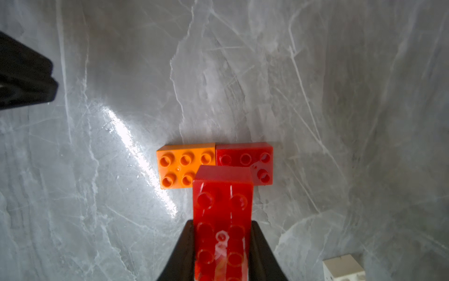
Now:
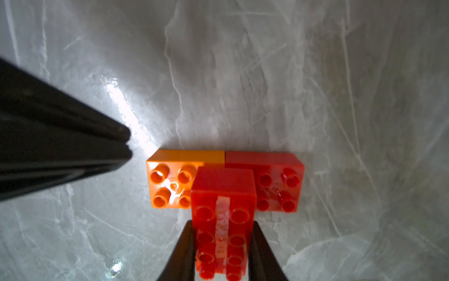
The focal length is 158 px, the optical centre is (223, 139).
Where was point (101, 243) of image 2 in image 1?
[118, 236]
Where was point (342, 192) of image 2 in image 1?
[313, 172]
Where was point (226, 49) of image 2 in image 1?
[213, 72]
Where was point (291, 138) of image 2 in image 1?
[266, 132]
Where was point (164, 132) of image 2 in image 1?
[170, 134]
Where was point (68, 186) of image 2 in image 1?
[93, 185]
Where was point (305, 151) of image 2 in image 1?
[278, 141]
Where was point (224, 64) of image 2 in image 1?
[212, 82]
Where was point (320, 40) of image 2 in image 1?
[277, 61]
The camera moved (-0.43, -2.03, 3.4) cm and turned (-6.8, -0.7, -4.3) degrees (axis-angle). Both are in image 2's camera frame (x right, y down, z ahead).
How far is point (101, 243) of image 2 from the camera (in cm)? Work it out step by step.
Same point in image 1: (118, 236)
Lens distortion: small, but non-square pixels can throw off triangulation
Depth ≈ 13.8 cm
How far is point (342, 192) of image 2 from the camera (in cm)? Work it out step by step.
Same point in image 1: (313, 172)
Lens distortion: small
Corrected for the turn = (313, 172) rotated by (6.8, 0.7, 4.3) degrees = (312, 160)
Shift in y = 160 - 192 = -32 px
Pixels from centre = 160 - 139 = 21 px
Depth = (focal length · move down - pixels from centre · move ahead) / shift = (158 · (-2.03) - 21 · 3.4) / (-32) = (-320.74 - 71.4) / (-32) = -392.14 / (-32) = 12.3 cm
